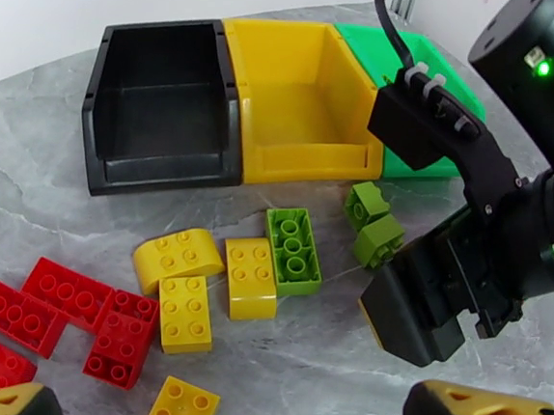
Query: With only the camera's flash lighting them and equally reflective surfaces, which should I tell someone will look brighter, the long green lego @ (290, 233) or the yellow lego @ (182, 410)? Format: JSON
Result: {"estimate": "the yellow lego"}
Query: Which vertical edge of the picture, left or right, is furthest from the yellow lego @ (182, 410)? Format: JSON
Result: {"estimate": "right"}
Query: If the screen darkens row by row starting at the top, which of the yellow lego @ (182, 410) or the long green lego @ (290, 233) goes dark first? Format: JSON
Result: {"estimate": "the long green lego"}
Query: Where would you grab the yellow lego @ (182, 410), its left or right side, to pull it out toward the nearest side edge of the image? Format: JSON
Result: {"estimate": "left"}
Query: If the camera panned right, would the black bin @ (161, 117)'s distance from the centre of the view grow? Format: JSON
Result: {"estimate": "yes"}
